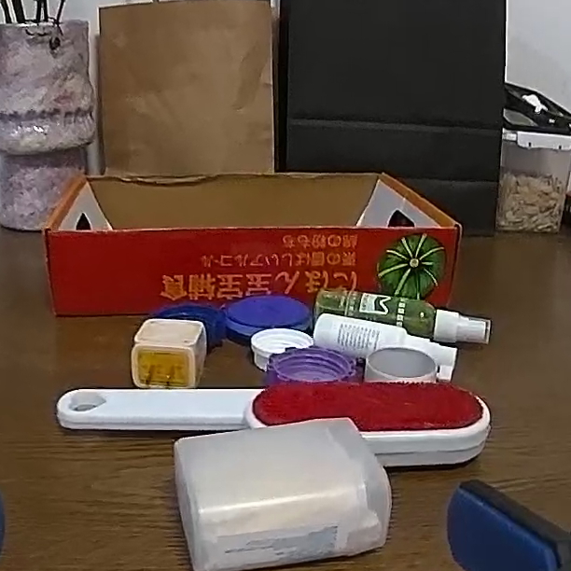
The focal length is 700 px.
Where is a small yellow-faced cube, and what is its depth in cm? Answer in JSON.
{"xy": [169, 355], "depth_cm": 42.4}
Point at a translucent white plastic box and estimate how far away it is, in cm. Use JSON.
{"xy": [278, 509], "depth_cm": 27.6}
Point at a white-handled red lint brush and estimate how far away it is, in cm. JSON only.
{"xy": [375, 409], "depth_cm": 36.0}
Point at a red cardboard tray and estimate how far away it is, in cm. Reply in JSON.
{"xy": [251, 272], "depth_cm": 54.3}
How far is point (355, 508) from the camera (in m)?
0.279
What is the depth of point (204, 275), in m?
0.541
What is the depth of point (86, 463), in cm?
36.4
